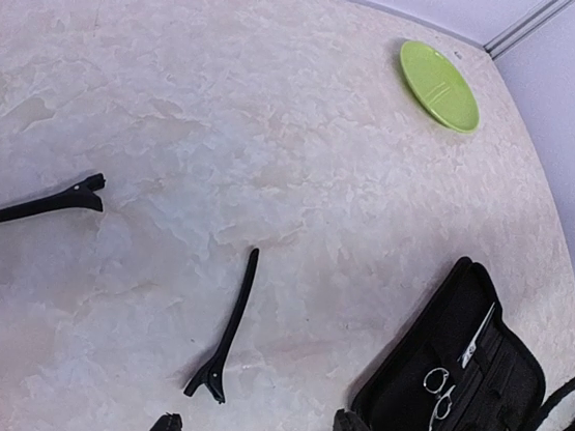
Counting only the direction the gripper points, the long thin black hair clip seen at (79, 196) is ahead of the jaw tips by 154 mm.
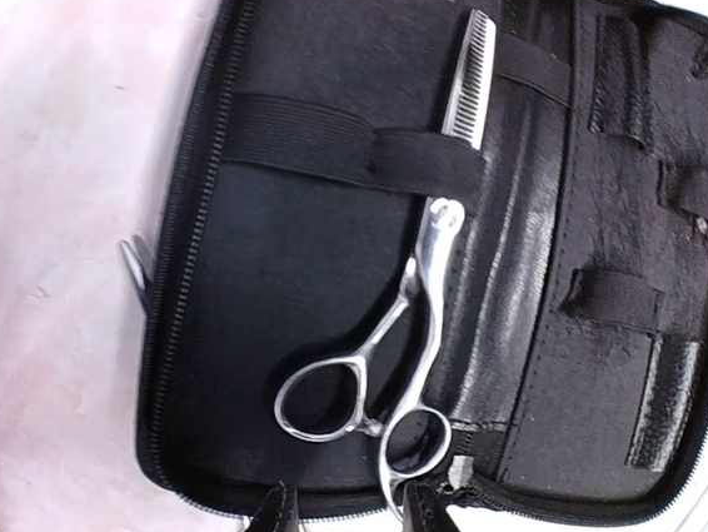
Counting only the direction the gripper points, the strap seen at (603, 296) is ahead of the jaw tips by 53 mm.
